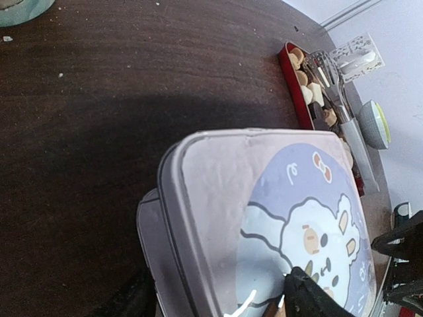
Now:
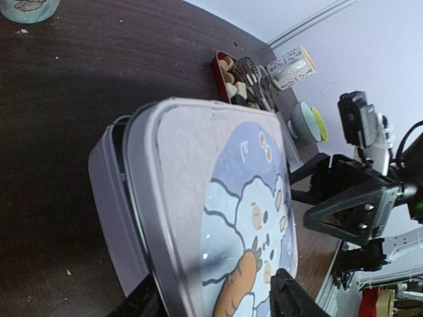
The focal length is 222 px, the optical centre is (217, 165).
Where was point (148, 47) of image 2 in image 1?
[200, 41]
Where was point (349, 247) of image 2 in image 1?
[400, 258]
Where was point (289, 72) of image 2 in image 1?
[357, 66]
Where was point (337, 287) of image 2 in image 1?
[385, 303]
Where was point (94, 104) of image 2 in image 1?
[131, 149]
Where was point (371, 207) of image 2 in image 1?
out of view
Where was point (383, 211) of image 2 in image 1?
out of view
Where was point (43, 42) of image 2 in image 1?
[38, 52]
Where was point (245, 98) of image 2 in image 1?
[322, 104]
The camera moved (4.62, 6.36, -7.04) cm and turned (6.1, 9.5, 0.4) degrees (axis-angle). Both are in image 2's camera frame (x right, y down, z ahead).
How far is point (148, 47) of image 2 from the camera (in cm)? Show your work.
Same point in image 1: (200, 41)
Lens distortion: too large to triangulate
Depth: about 26.8 cm
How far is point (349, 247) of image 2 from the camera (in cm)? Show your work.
Same point in image 1: (400, 258)
Lens distortion: too large to triangulate
Depth: about 59.4 cm
